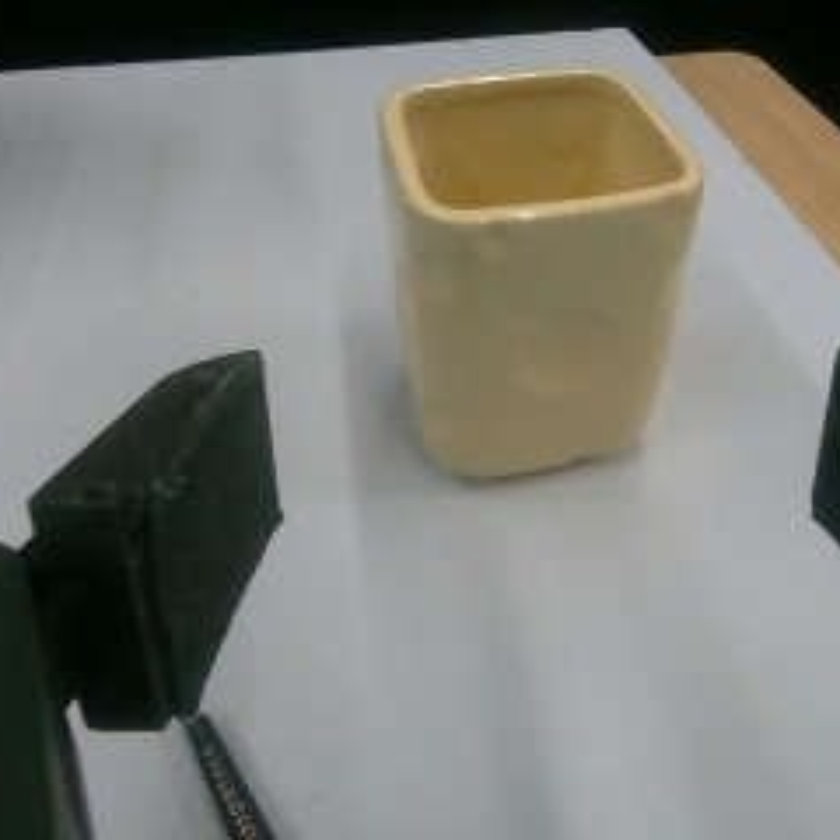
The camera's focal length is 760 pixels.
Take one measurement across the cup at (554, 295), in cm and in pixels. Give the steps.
Physical size ≈ 12.8 cm
Edge pixels: (534, 75), (570, 462)
Size in the image = √((570 − 534)² + (462 − 75)²) = 389 px
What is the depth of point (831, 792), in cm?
20.1
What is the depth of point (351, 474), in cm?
27.5
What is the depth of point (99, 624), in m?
0.071
